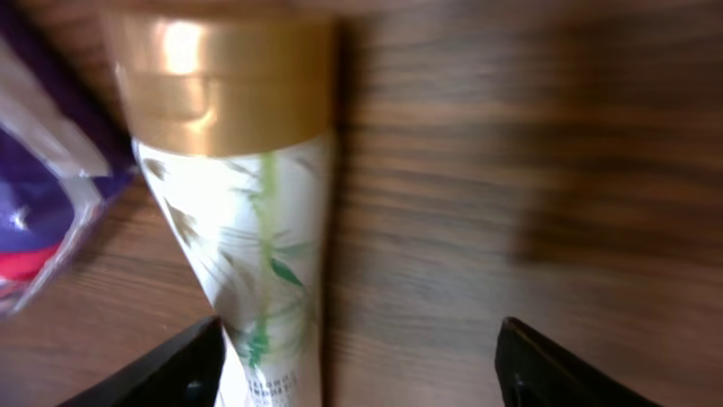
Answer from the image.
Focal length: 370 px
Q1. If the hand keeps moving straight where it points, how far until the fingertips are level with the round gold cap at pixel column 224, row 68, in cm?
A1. About 1.3 cm

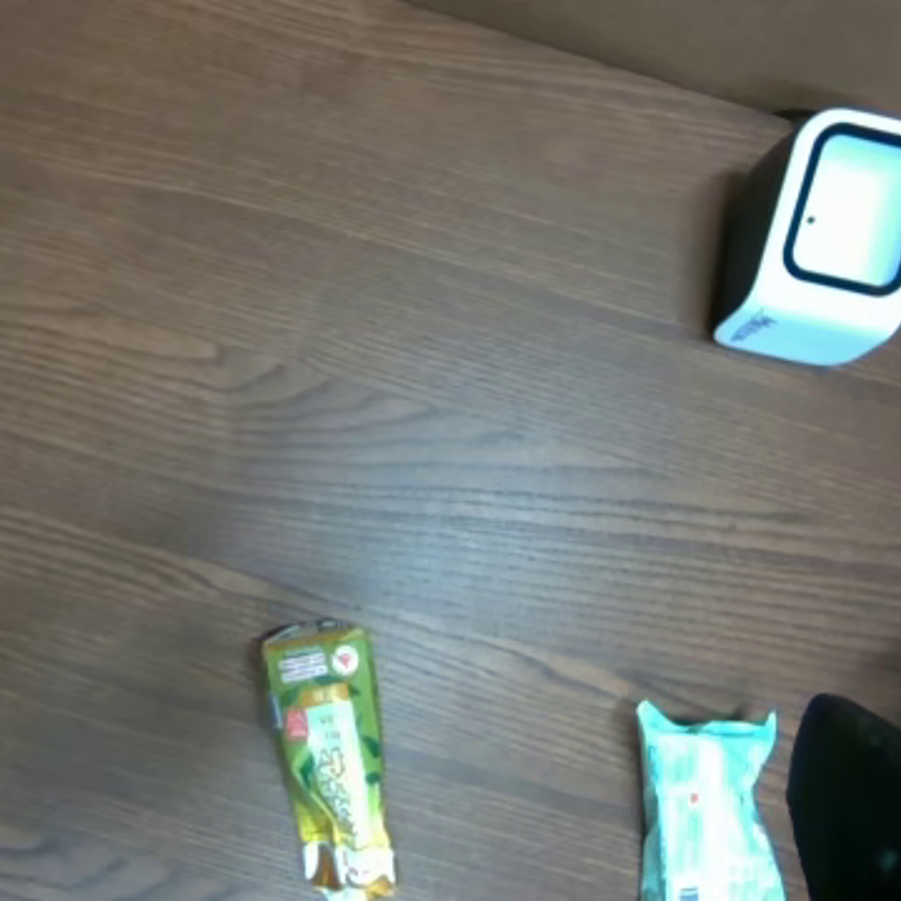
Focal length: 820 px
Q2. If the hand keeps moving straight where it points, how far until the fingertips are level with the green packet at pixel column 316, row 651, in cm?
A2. About 25.9 cm

